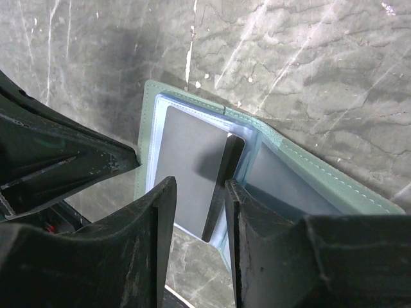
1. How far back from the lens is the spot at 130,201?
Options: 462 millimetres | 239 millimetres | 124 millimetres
239 millimetres
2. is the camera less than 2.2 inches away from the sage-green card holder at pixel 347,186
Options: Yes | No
No
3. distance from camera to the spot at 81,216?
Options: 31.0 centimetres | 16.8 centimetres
31.0 centimetres
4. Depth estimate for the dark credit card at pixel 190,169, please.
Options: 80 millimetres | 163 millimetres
163 millimetres
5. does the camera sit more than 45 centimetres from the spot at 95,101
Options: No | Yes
No
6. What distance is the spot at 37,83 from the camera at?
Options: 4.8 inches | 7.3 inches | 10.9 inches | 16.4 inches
10.9 inches
